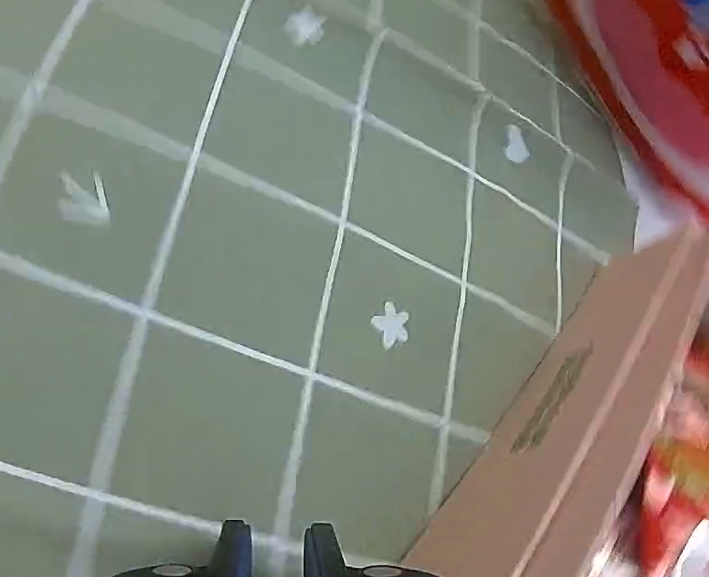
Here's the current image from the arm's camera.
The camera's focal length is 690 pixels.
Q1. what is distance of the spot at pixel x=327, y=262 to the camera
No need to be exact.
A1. 22 centimetres

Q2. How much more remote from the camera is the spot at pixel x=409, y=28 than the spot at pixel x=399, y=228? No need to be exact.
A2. 4 centimetres

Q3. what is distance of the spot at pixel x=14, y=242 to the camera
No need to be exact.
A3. 16 centimetres

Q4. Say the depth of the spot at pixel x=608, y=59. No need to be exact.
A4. 32 centimetres

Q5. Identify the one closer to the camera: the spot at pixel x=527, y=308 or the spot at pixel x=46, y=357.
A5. the spot at pixel x=46, y=357

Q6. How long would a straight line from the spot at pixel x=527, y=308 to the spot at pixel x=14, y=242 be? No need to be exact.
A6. 18 centimetres

